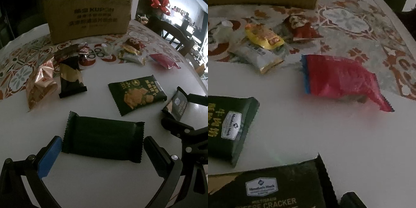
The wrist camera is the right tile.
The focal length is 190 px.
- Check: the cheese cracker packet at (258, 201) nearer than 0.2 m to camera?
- yep
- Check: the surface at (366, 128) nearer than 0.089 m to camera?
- nope
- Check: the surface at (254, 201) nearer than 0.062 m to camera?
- nope
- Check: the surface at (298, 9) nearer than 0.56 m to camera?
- yep
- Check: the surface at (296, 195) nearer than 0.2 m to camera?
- yep
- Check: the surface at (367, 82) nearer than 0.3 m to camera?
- yep
